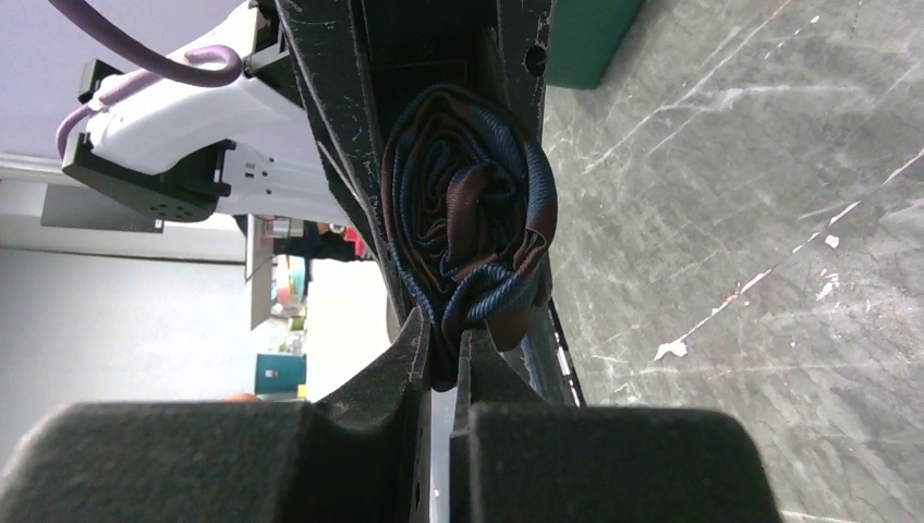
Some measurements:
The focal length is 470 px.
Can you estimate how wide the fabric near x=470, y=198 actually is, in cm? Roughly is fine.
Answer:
Around 5 centimeters, I'd say.
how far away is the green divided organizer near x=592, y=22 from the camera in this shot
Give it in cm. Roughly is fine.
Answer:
Around 41 centimeters.
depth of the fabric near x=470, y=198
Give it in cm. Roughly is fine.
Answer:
The fabric near x=470, y=198 sits about 14 centimeters away.
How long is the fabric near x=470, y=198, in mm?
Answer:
It's about 82 millimeters long.
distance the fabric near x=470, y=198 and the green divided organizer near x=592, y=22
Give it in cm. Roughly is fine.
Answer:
Roughly 34 centimeters.
